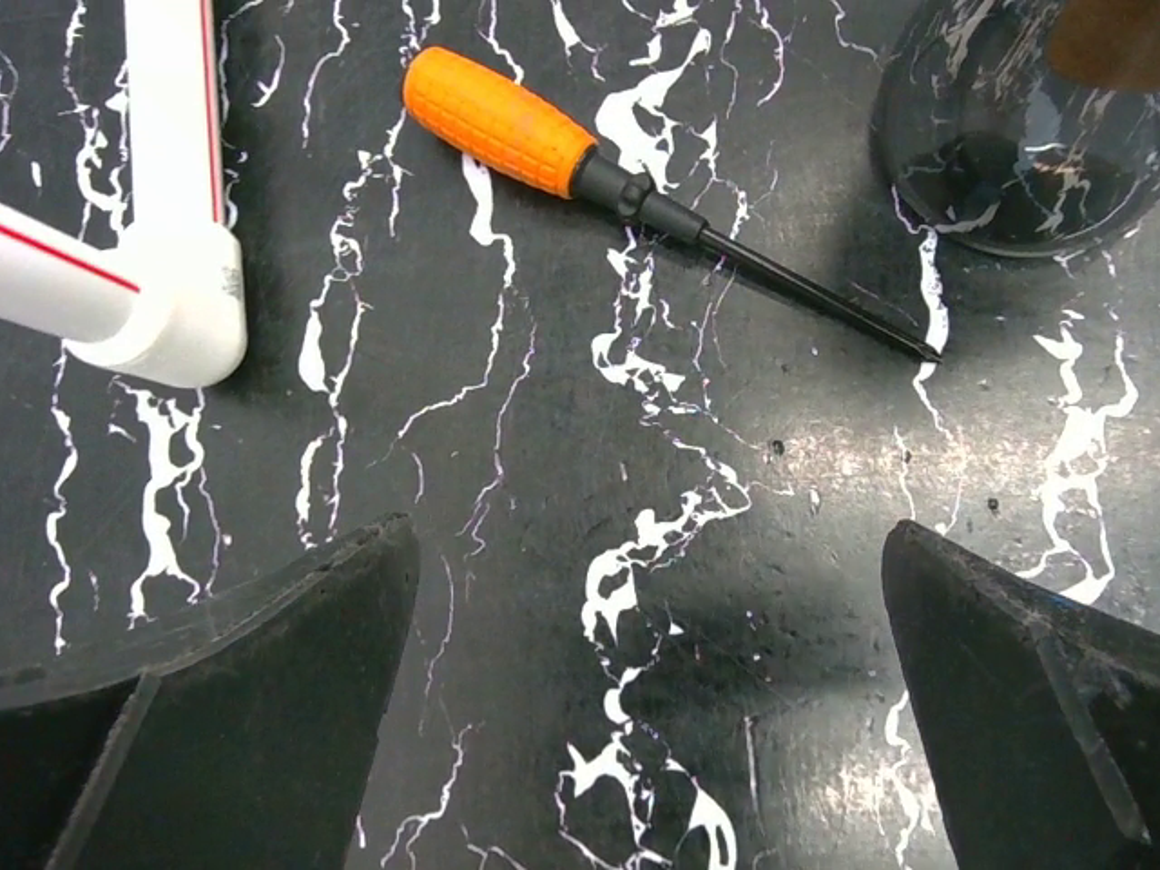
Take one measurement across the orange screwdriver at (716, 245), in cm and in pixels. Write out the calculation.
True size ≈ 17.4 cm
Edge pixels: (408, 71), (902, 350)
Size in pixels = √((902 - 408)² + (350 - 71)²) = 567 px
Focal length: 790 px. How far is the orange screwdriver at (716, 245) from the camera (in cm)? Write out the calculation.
Depth = focal length × true size / size in pixels = 790 × 17.4 / 567 = 24.2 cm
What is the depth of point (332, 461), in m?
0.25
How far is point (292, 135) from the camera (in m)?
0.27
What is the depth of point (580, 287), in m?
0.25
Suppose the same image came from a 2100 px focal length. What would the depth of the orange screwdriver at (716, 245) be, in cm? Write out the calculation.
Depth = focal length × true size / size in pixels = 2100 × 17.4 / 567 = 64.4 cm
